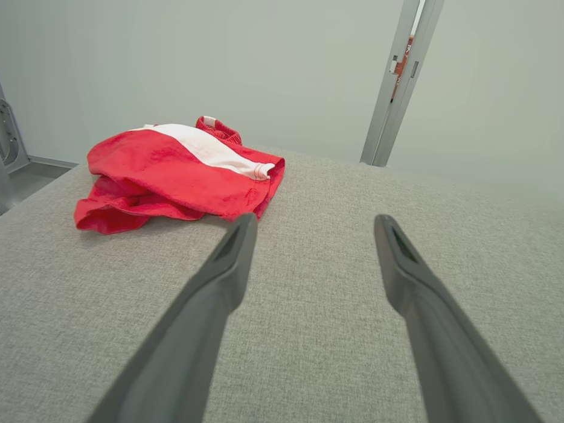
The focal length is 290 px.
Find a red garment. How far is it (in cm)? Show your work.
Position in the image: (178, 171)
Edges: (96, 181), (284, 162)
Size in the image = sqrt((284 - 96)^2 + (181 - 162)^2) = 189 px
Physical size ≈ 19.8 cm
Distance from the camera = focal length * physical size / size in the image = 290 * 19.8 / 189 = 30.4 cm
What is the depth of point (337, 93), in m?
0.69
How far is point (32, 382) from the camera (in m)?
0.15
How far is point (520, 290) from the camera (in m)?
0.26
